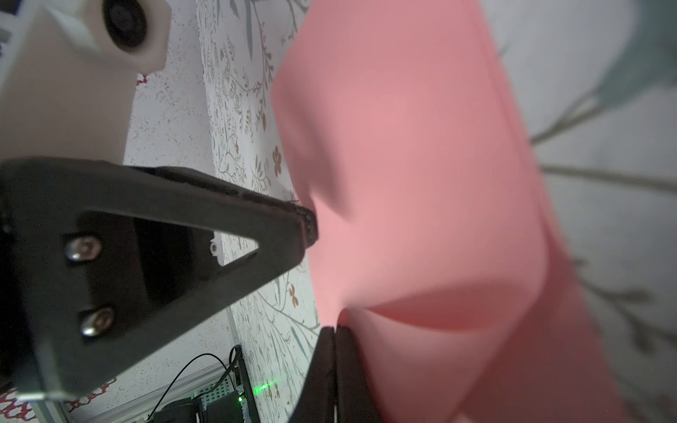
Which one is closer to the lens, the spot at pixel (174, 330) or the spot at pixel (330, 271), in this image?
the spot at pixel (174, 330)

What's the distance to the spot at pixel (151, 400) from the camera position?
617 millimeters

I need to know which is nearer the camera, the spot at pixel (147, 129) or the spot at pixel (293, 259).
the spot at pixel (293, 259)

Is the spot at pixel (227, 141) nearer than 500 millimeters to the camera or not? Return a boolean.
true

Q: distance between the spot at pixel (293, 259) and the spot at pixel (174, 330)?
41 millimeters

